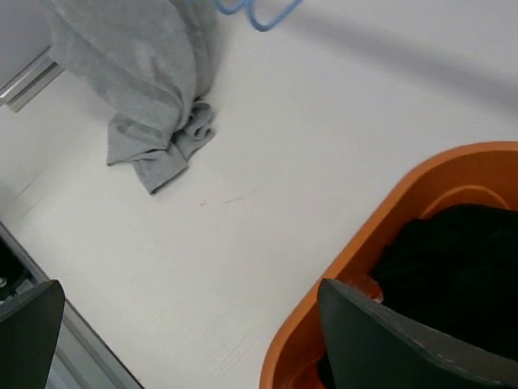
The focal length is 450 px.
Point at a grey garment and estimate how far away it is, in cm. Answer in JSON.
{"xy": [137, 41], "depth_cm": 57.3}
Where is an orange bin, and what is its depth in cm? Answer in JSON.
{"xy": [504, 175], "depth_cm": 31.5}
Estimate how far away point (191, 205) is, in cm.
56.4
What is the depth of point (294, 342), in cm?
29.3
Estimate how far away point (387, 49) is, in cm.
58.8
